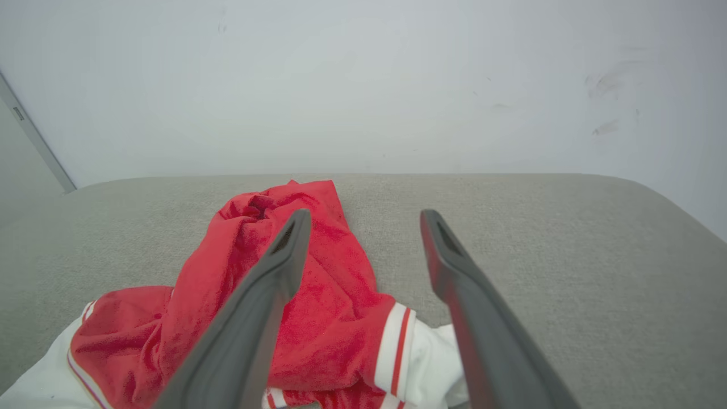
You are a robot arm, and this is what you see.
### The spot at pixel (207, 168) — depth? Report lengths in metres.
0.725 m

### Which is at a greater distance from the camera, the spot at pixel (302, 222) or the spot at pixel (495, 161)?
the spot at pixel (495, 161)

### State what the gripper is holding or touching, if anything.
The gripper's jaws are open and don't appear to be holding anything.

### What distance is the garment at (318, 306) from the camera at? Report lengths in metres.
0.204 m

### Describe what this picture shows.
Two grey gripper jaws are open over a crumpled red and white piece of clothing with striped trim, lying on a grey surface in front of a plain white wall.

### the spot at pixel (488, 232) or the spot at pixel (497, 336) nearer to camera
the spot at pixel (497, 336)

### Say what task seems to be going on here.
The gripper seems to be about to handle a crumpled garment, perhaps to pick it up or fold it.

